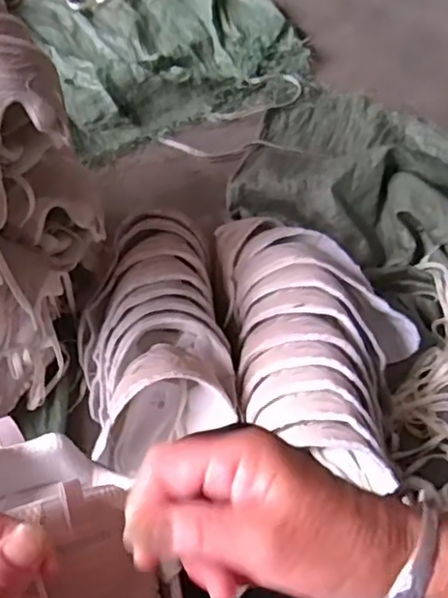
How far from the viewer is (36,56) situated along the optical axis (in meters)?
0.594

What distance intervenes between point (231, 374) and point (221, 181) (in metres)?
0.422

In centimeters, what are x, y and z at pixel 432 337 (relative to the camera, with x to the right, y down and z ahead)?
(28.4, 6.0, 88.2)

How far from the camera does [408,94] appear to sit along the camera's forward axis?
1.290 metres

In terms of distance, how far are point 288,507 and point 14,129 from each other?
0.542 m

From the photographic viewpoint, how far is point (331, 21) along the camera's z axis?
1.358 meters

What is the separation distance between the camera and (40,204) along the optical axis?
660 millimetres

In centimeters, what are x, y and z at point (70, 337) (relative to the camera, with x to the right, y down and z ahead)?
(-21.2, 5.6, 81.1)

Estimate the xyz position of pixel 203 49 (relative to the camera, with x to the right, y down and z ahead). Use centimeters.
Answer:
(-4.9, -47.9, 126.0)

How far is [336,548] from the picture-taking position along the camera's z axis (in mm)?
228

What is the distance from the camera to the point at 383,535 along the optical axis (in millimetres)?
234

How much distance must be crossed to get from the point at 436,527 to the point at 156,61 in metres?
1.060

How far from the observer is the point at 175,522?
24.4cm

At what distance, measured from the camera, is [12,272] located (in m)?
0.628

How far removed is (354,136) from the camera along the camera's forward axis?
115.9 centimetres
